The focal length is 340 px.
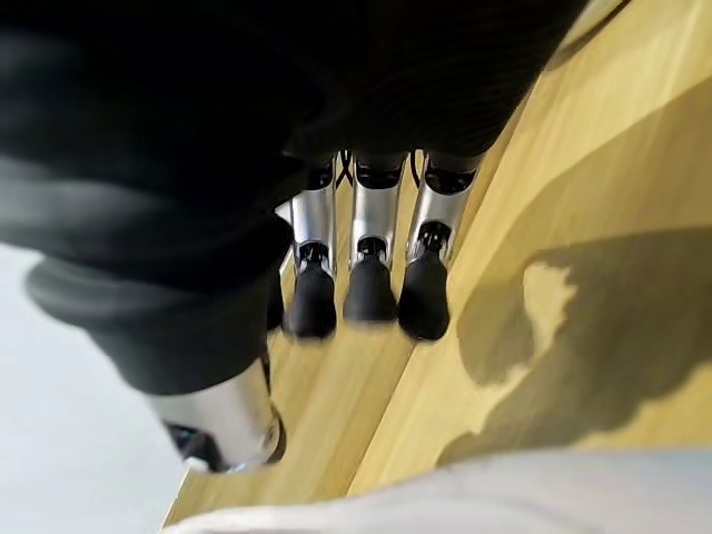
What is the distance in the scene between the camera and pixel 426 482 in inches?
3.64

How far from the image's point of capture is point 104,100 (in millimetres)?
35

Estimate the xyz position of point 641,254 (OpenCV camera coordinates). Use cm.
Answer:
(5.9, -0.5, 6.7)

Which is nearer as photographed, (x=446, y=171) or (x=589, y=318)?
(x=589, y=318)

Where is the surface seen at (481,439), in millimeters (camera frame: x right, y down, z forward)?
(36, 43, 90)

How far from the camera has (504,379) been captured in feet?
0.297

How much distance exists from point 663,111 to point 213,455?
121 mm

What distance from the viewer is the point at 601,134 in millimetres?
90

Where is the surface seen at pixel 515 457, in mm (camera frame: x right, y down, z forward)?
(38, 40, 75)

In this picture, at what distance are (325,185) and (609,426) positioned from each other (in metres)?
0.100

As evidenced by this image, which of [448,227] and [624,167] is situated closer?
[624,167]

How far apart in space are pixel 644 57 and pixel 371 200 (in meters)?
0.082

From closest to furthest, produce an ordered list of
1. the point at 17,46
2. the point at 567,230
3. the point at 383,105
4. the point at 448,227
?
the point at 17,46, the point at 383,105, the point at 567,230, the point at 448,227

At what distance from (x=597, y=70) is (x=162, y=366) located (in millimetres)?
140

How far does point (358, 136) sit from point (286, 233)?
0.082 feet

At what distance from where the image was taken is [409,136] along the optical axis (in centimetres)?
6.8

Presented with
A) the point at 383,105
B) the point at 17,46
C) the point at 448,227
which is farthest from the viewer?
the point at 448,227

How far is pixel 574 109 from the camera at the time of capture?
0.106 metres

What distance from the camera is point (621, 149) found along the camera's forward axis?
81 mm

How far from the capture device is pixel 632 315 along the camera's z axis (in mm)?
65

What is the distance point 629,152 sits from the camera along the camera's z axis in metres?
0.078

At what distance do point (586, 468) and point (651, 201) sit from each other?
0.055 metres

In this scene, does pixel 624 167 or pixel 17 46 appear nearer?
pixel 17 46
